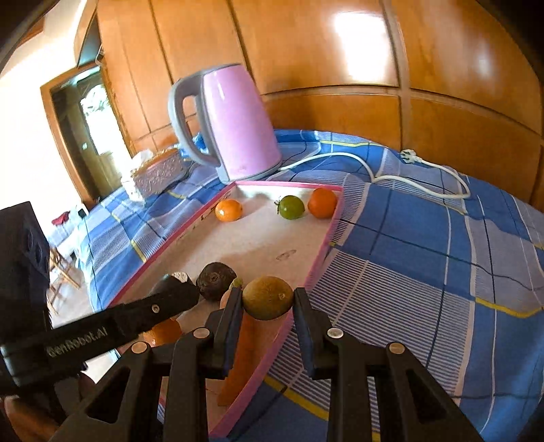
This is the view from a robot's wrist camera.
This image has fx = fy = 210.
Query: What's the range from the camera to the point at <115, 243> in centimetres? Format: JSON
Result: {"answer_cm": 35.9}
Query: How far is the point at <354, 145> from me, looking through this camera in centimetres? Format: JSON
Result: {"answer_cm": 41.0}
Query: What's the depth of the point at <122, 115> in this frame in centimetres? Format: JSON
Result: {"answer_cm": 96.3}
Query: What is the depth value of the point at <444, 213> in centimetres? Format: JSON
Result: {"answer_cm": 21.8}
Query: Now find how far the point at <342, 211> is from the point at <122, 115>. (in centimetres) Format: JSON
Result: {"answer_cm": 148.9}
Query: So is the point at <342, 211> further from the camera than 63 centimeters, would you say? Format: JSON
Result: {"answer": false}
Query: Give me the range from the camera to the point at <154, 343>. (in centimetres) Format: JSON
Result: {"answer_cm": 14.0}
